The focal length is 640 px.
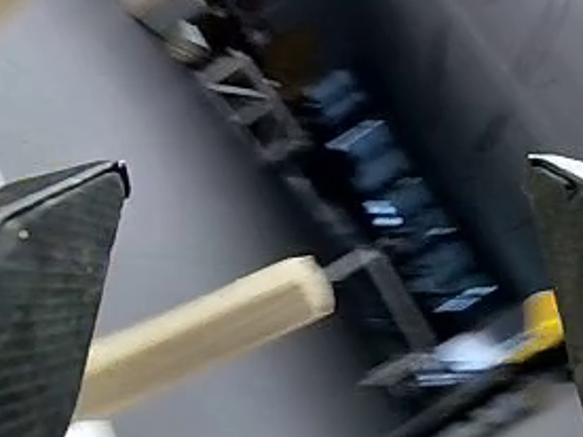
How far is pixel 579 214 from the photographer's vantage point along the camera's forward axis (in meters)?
0.082

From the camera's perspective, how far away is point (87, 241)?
0.091m

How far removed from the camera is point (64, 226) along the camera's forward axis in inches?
3.25

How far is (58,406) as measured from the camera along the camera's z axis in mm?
84
